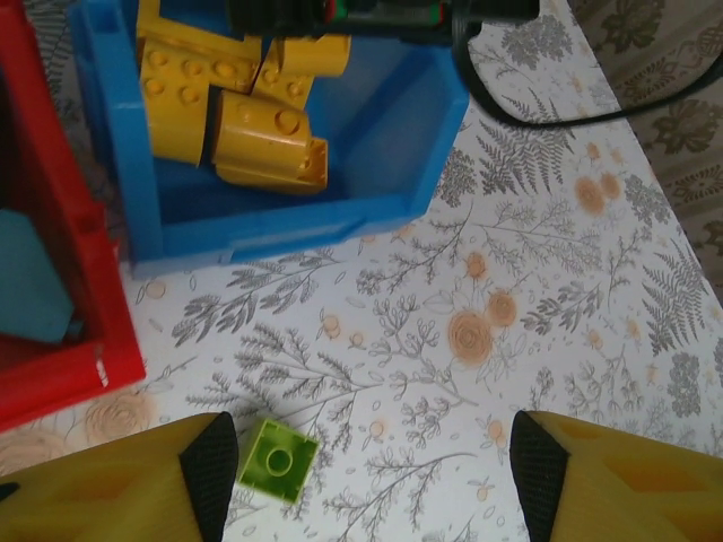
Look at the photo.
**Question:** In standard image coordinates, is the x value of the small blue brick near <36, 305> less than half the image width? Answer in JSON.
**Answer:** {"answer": "yes"}

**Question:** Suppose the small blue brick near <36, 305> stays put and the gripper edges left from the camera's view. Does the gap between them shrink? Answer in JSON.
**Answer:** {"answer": "yes"}

